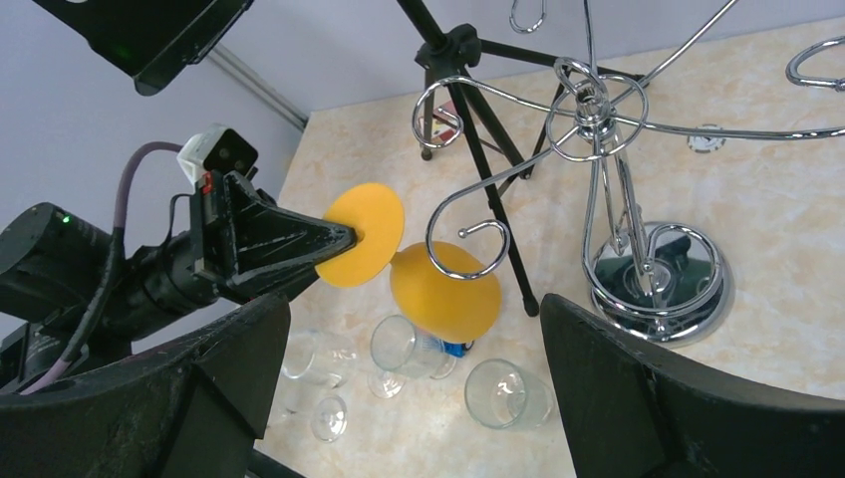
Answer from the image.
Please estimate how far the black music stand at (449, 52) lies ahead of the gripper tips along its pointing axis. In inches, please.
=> approximately 13.1 inches
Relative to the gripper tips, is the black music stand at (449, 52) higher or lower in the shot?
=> higher
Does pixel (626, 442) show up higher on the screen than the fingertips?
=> no
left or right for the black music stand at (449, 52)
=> right
